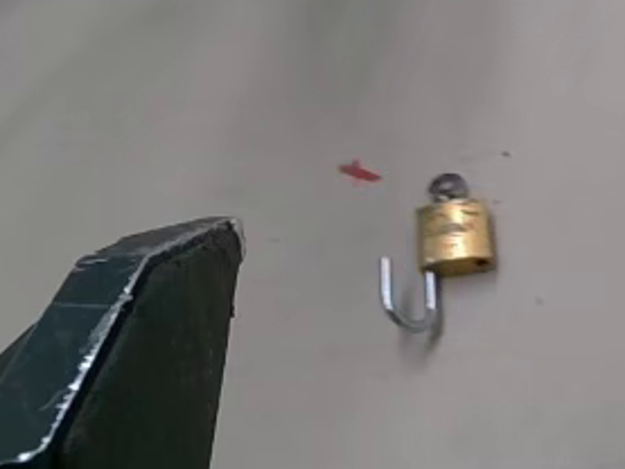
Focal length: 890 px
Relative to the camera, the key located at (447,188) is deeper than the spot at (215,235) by 16.9 centimetres.
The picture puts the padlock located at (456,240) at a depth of 24.9 centimetres.
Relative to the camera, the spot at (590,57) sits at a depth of 28.3 centimetres.
